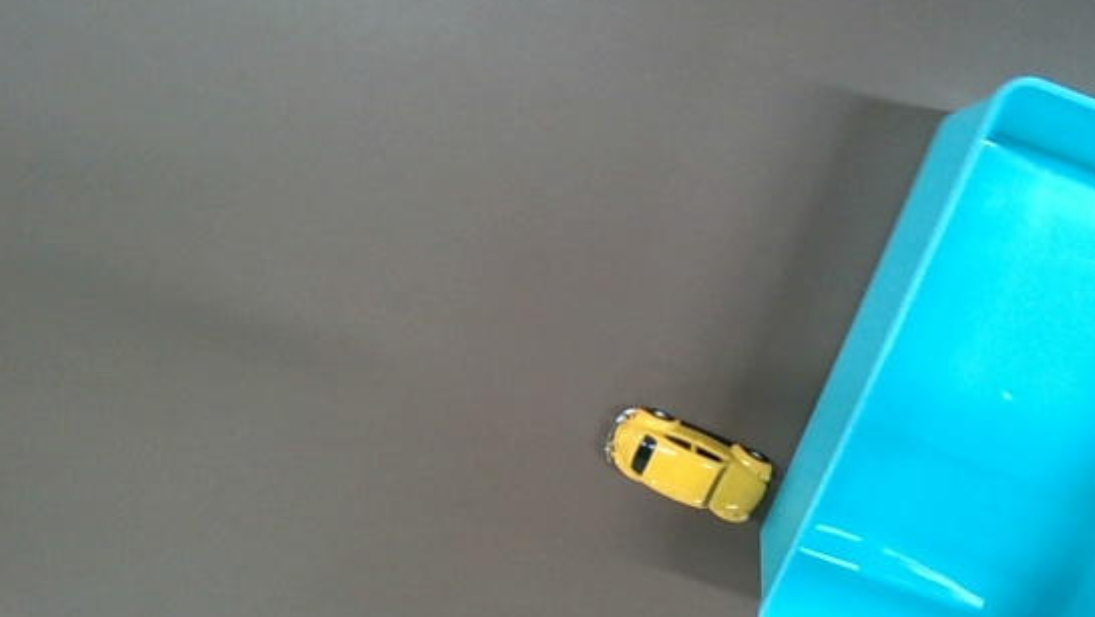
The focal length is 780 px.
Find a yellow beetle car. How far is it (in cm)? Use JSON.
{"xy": [688, 463], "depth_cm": 48.6}
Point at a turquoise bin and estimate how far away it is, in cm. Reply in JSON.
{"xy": [1021, 511], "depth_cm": 52.0}
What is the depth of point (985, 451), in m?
0.510
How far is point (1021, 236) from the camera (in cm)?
47.2
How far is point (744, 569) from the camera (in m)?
0.544
